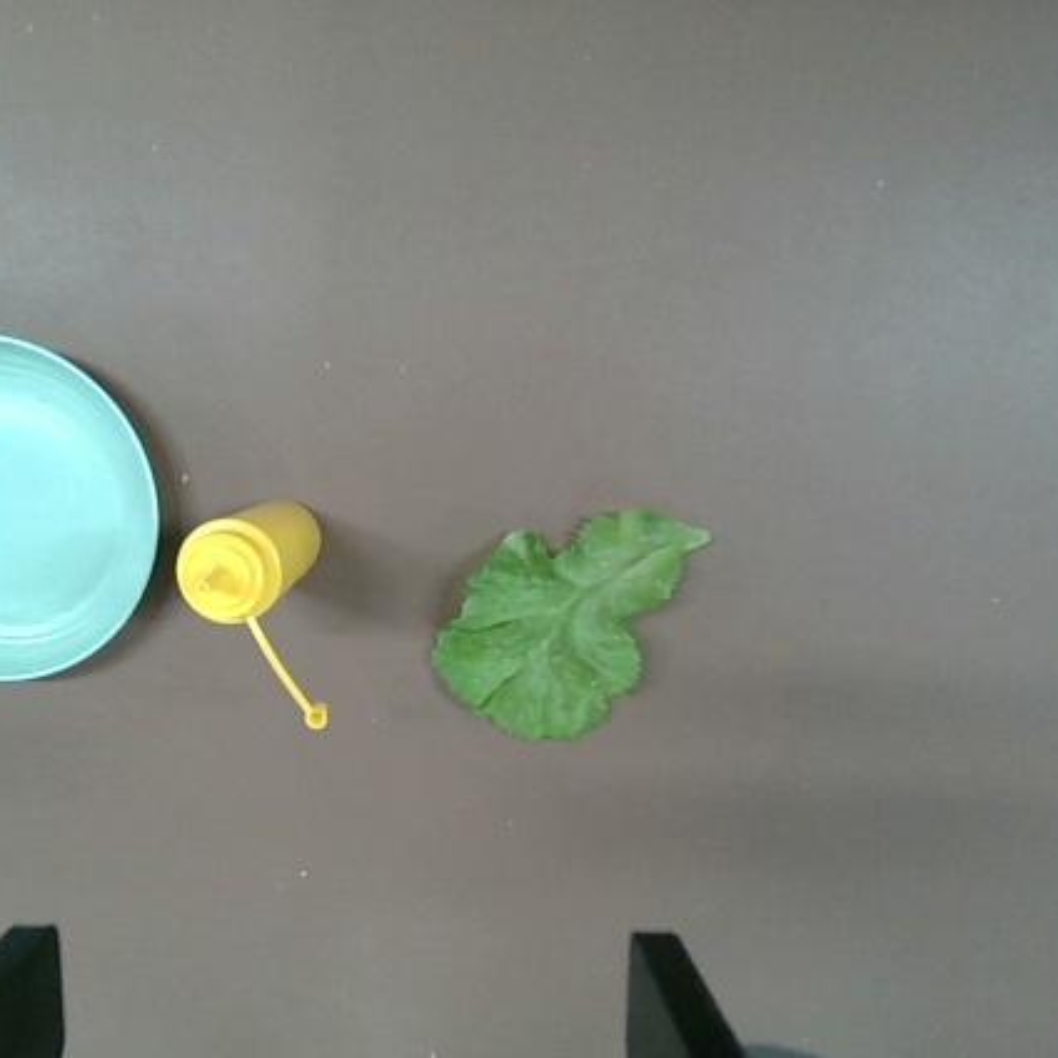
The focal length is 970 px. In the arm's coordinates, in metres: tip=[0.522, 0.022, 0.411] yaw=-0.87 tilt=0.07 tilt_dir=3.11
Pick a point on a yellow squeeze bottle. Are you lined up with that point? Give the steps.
Yellow squeeze bottle: at (243, 560)
Going straight down, the gripper lands at: (424, 587)
Gap right in the picture: about -0.073 m
Gap up in the picture: about 0.036 m
Picture right, in the arm's axes = (cos(yaw), sin(yaw)) = (cos(-0.87), sin(-0.87)) = (0.645, -0.764)
Picture up, in the arm's axes = (-sin(yaw), cos(yaw)) = (0.764, 0.645)
Move = gap right * picture right + gap up * picture up = -0.073 * (0.645, -0.764) + 0.036 * (0.764, 0.645) = (-0.020, 0.079) m
Goal = tip + move = (0.522, 0.022) + (-0.020, 0.079) = (0.502, 0.101) m
Length of the move = sqrt((-0.020)^2 + 0.079^2) = 0.081 m
Lined up (within 0.02 m)? 0.081 >= 0.02, so no
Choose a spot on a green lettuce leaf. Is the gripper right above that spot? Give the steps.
Green lettuce leaf: at (537, 655)
Going straight down, the gripper lands at: (424, 587)
Gap right in the picture: about 0.066 m
Gap up in the picture: about -0.039 m
Picture right, in the arm's axes = (cos(yaw), sin(yaw)) = (cos(-0.87), sin(-0.87)) = (0.645, -0.764)
Picture up, in the arm's axes = (-sin(yaw), cos(yaw)) = (0.764, 0.645)
Move = gap right * picture right + gap up * picture up = 0.066 * (0.645, -0.764) + (-0.039) * (0.764, 0.645) = (0.013, -0.076) m
Goal = tip + move = (0.522, 0.022) + (0.013, -0.076) = (0.535, -0.054) m
Length of the move = sqrt(0.013^2 + (-0.076)^2) = 0.077 m
Lined up (within 0.02 m)? 0.077 >= 0.02, so no
